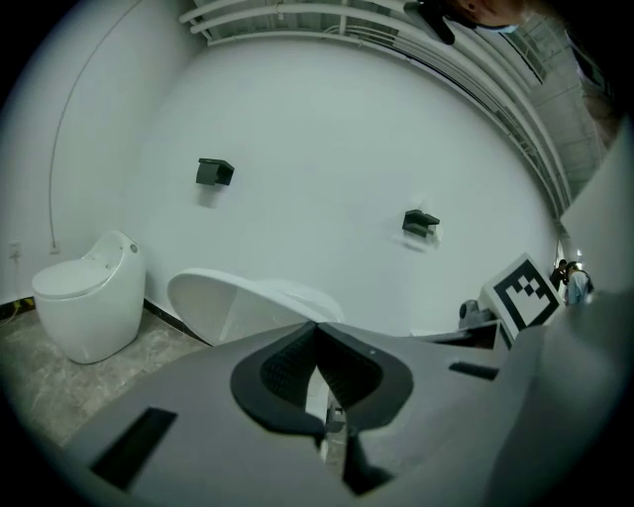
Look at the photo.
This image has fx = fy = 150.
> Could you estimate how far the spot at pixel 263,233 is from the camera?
28.8in
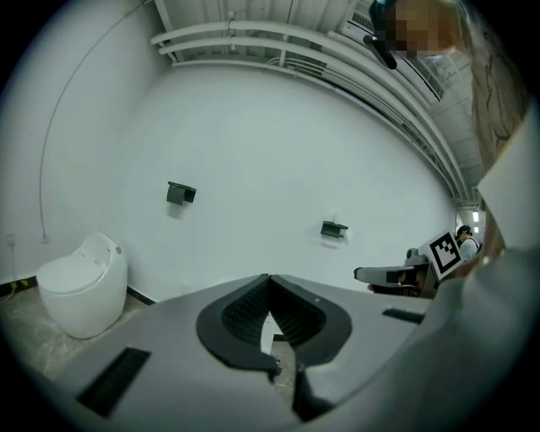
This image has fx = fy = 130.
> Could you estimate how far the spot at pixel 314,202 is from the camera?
37.1in
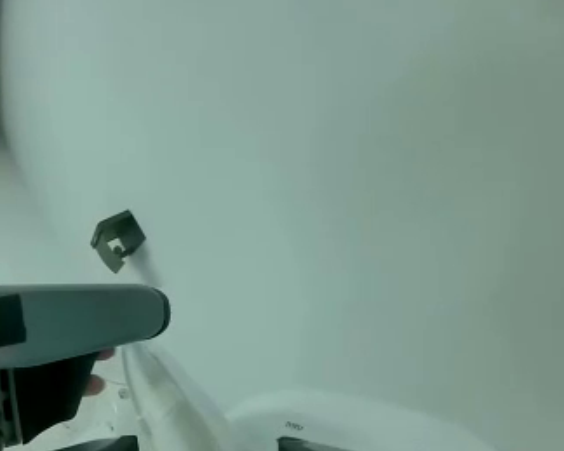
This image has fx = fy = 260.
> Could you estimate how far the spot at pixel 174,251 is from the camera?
25.5in
